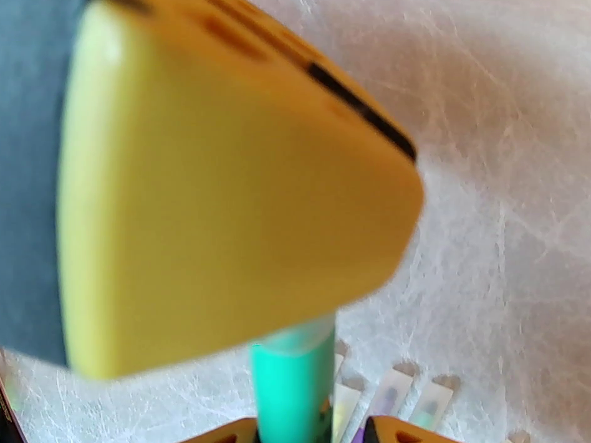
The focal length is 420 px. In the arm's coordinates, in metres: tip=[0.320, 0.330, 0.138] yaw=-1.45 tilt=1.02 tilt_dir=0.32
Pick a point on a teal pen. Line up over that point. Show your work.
Teal pen: pixel (293, 362)
Spot straight below the gripper: (314, 422)
Error right in the image ~ 0.005 m, ignoring height (the point only appears left of the landing spot because of the viewpoint)
Error up in the image ~ 0.009 m
Image right, in the arm's axes = (cos(yaw), sin(yaw)) = (cos(-1.45), sin(-1.45)) = (0.121, -0.993)
Image up, in the arm's axes = (-sin(yaw), cos(yaw)) = (0.993, 0.121)
Move = error right * image right + error up * image up = 0.005 * (0.121, -0.993) + 0.009 * (0.993, 0.121) = (0.010, -0.004) m
Target = tip + move = (0.320, 0.330) + (0.010, -0.004) = (0.330, 0.326) m
Distance to move = sqrt(0.010**2 + (-0.004)**2) = 0.011 m
Lined up to begin with (within 0.02 m)? 0.011 < 0.02, so yes
